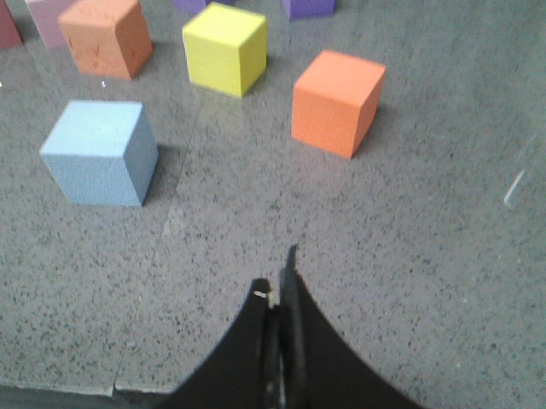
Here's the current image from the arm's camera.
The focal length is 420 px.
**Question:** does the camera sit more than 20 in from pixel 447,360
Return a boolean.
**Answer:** False

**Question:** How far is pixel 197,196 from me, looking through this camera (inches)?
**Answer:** 13.6 in

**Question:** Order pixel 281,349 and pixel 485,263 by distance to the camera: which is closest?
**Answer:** Pixel 281,349

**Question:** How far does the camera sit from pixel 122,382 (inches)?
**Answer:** 10.0 in

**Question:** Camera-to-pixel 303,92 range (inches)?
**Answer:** 13.6 in

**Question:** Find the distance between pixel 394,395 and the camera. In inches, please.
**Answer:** 2.5 in

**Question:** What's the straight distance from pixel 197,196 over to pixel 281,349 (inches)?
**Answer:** 10.1 in

